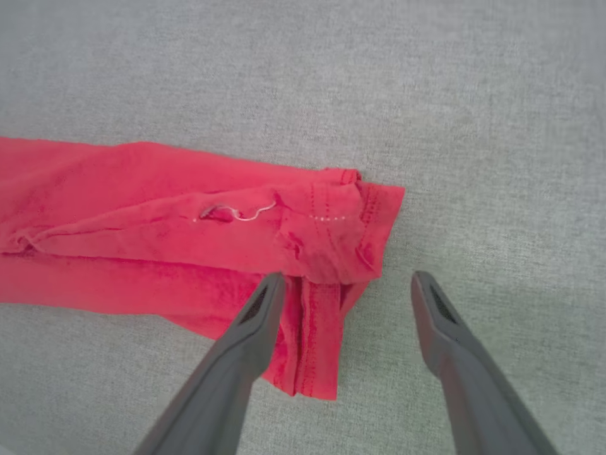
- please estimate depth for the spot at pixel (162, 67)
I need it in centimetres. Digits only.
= 23.8
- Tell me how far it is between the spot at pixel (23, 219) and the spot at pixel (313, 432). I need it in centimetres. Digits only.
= 22.1
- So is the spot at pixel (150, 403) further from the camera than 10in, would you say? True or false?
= False
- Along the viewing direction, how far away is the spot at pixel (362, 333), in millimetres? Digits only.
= 161
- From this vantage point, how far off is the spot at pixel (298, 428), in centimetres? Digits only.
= 16.5
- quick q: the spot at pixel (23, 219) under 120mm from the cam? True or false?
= False
